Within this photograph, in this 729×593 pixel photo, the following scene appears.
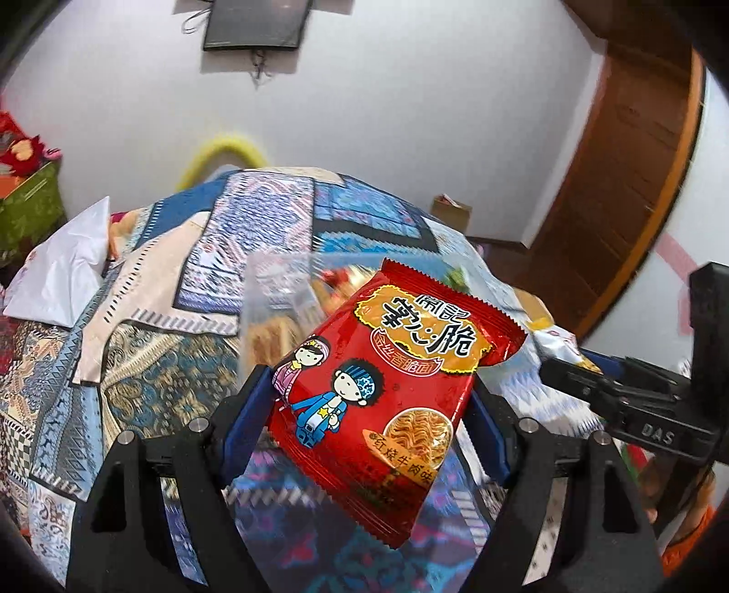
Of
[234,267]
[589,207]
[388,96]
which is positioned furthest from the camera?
[589,207]

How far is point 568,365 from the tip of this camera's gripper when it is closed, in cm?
12.6

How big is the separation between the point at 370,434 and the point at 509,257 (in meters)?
2.21

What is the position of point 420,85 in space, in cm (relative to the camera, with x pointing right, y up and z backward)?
(26.2, 99.3, -103.9)

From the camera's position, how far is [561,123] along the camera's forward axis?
51.62 inches

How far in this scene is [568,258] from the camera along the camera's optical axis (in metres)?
1.61

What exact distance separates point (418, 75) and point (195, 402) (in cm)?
143.2

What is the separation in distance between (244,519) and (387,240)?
0.42 m

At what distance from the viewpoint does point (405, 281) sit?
14.0 cm

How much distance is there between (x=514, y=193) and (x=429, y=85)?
3.288 ft

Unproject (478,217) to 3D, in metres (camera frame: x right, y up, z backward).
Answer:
(0.765, 0.523, -1.738)

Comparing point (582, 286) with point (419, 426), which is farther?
point (582, 286)

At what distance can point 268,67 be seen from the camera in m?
0.82

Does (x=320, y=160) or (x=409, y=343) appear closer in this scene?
(x=409, y=343)

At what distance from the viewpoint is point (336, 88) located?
38.28 inches

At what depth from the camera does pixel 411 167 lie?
1361 mm

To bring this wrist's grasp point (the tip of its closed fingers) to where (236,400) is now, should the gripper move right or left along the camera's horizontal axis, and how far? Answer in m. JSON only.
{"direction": "left", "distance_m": 0.043}

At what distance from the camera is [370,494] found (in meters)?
0.08

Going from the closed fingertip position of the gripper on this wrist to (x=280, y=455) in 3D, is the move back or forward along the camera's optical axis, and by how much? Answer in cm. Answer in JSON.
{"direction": "forward", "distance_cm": 6.7}

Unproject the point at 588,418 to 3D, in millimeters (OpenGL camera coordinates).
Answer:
(293, -162, -252)

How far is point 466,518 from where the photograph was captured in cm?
16.4

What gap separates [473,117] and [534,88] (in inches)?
21.16

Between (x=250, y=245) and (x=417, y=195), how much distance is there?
4.310ft

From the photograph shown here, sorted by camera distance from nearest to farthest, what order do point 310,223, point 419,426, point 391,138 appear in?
point 419,426 < point 310,223 < point 391,138

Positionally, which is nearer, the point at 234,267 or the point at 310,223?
the point at 234,267

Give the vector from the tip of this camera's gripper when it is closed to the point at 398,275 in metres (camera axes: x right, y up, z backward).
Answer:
(0.017, 0.045, -0.012)

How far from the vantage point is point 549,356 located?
0.493ft
